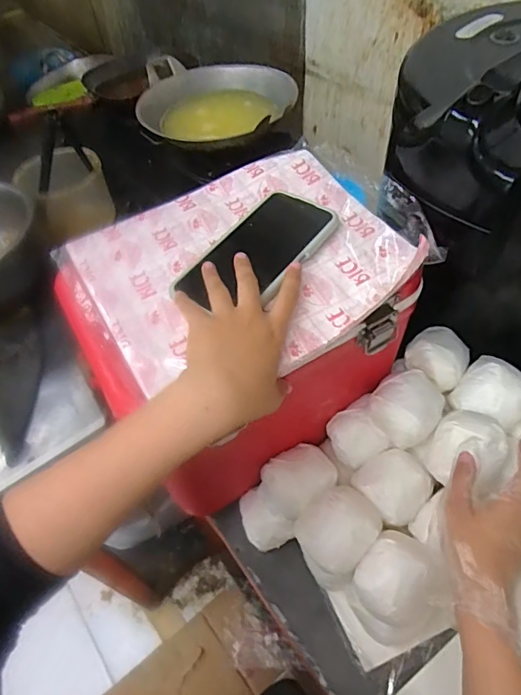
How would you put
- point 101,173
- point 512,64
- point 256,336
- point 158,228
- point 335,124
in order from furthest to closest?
point 335,124 → point 101,173 → point 158,228 → point 512,64 → point 256,336

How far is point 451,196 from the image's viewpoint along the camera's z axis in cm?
47.1

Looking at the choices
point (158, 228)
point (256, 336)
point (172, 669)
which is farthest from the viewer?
point (172, 669)

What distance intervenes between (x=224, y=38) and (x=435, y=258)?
1.564m

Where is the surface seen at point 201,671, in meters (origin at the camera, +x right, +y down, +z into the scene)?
(-0.149, 0.814, 1.183)

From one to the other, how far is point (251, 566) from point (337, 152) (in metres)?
0.478

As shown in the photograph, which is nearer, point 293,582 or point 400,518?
point 400,518

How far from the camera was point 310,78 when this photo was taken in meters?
1.371

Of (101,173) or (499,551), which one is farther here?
(101,173)

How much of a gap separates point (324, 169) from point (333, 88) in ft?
3.161

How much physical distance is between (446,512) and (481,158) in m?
0.304

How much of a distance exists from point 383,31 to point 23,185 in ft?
2.892

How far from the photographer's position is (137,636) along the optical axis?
130.7cm

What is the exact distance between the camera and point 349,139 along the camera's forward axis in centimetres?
134.4

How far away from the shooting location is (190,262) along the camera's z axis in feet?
1.467

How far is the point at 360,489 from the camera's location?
521mm

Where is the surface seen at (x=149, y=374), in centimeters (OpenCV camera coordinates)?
(-8.8, 2.1, 37.1)

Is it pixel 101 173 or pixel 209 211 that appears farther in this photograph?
pixel 101 173

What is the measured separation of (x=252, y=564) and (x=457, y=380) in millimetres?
326

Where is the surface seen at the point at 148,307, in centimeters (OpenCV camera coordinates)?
(-10.0, -3.6, 42.0)

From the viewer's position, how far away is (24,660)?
4.240 feet

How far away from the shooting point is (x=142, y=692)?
3.863 ft

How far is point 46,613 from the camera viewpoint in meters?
1.326
